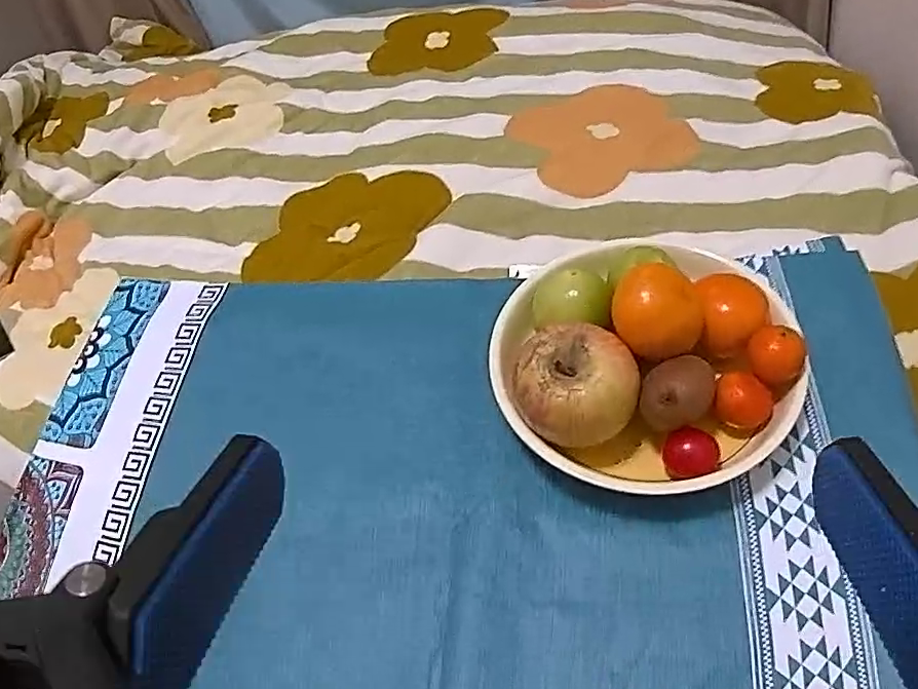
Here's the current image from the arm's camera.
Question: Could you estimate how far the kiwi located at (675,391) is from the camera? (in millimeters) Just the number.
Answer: 326

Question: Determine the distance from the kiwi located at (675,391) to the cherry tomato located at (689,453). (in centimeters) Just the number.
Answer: 4

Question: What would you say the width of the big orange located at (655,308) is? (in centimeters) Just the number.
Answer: 5

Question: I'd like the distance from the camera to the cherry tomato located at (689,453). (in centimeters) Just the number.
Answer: 33

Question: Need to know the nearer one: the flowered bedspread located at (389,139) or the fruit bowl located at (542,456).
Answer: fruit bowl

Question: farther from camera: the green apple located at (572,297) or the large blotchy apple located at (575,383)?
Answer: green apple

